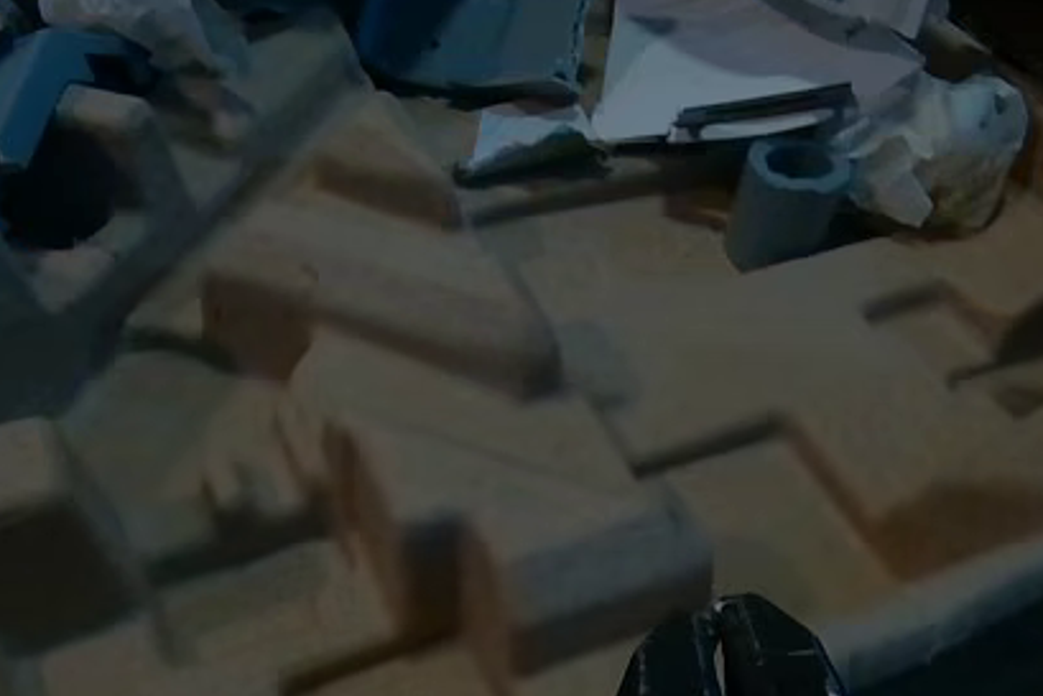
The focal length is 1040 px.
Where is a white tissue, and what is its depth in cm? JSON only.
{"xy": [937, 156], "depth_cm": 27.2}
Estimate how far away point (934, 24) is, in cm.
27.8
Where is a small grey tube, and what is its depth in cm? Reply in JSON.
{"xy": [794, 182], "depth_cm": 26.7}
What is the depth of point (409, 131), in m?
0.26
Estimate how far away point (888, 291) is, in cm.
27.0
